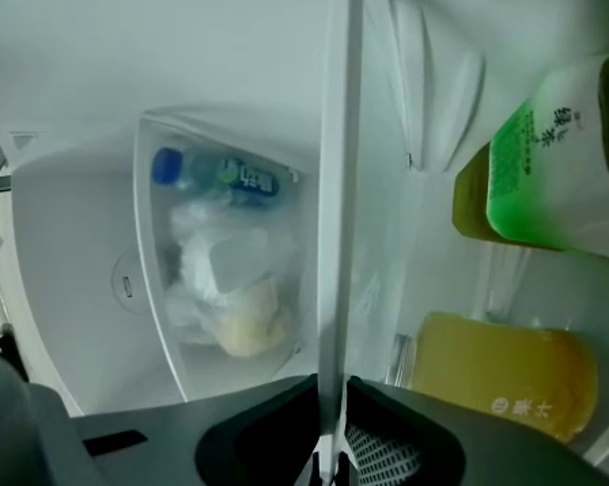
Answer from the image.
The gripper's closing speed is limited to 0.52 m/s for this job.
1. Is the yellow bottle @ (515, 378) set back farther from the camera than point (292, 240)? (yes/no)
No.
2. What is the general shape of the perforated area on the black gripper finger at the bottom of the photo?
Roughly rectangular with rounded edges
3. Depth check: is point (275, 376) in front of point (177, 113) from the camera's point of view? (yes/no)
No.
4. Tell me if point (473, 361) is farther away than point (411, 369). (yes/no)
No.
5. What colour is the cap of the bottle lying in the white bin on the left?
The cap is blue.
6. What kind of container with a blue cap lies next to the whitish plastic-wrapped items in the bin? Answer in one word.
Bottle
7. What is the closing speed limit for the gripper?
0.52 m/s
